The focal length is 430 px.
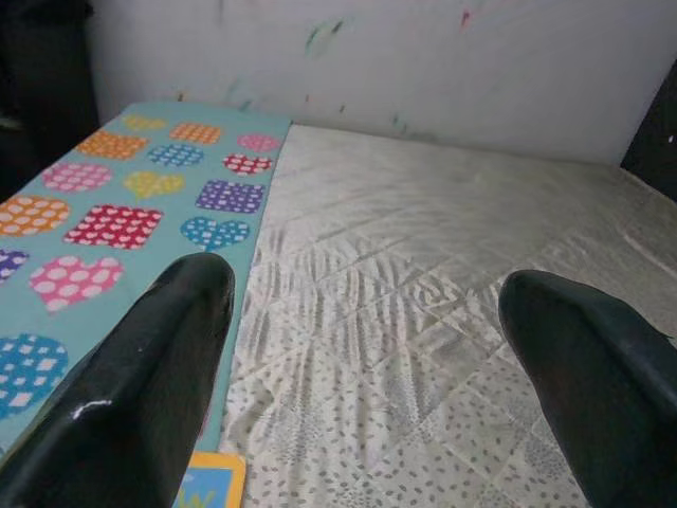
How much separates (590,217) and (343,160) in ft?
2.184

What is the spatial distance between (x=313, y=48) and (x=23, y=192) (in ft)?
2.843

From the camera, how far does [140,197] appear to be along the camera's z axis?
2.780ft

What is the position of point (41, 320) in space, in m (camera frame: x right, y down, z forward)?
(-0.391, 0.088, 0.559)

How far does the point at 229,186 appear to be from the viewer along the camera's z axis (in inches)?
36.96

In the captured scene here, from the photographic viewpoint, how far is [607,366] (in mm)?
67

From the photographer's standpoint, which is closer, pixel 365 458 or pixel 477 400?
pixel 365 458

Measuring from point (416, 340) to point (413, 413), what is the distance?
0.421ft

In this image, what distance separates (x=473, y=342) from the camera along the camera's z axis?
63.8cm

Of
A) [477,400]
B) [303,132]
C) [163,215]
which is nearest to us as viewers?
[477,400]

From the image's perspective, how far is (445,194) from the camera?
3.592 ft

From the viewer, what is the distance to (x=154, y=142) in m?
1.064

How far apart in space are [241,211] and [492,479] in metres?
0.633

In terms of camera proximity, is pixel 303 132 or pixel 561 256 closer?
pixel 561 256

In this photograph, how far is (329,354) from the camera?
0.578m

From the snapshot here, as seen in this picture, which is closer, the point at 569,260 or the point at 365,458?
the point at 365,458

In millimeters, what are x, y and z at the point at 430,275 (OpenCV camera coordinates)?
(157, 42, 772)

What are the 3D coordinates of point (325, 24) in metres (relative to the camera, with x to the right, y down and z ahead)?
(-0.050, -0.667, 1.260)

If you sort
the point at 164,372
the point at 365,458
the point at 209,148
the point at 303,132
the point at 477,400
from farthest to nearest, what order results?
the point at 303,132, the point at 209,148, the point at 477,400, the point at 365,458, the point at 164,372

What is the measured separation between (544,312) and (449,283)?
690mm

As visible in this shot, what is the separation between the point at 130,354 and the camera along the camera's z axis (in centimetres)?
6.3

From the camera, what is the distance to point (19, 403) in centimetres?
45.8

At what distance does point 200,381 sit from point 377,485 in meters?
0.419
